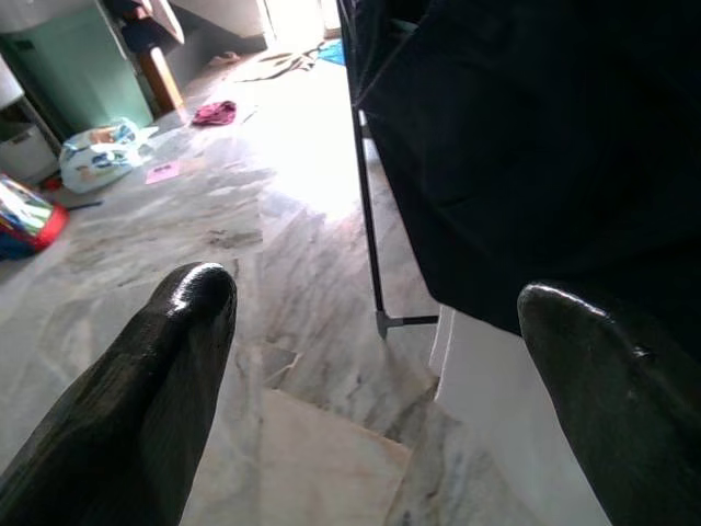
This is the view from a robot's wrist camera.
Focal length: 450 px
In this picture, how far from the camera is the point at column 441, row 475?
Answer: Approximately 0.786m
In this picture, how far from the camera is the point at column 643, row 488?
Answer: Approximately 0.065m
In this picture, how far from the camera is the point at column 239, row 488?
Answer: Approximately 0.828m
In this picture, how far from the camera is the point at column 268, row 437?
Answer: Approximately 0.885m
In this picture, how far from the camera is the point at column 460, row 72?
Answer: Approximately 0.230m
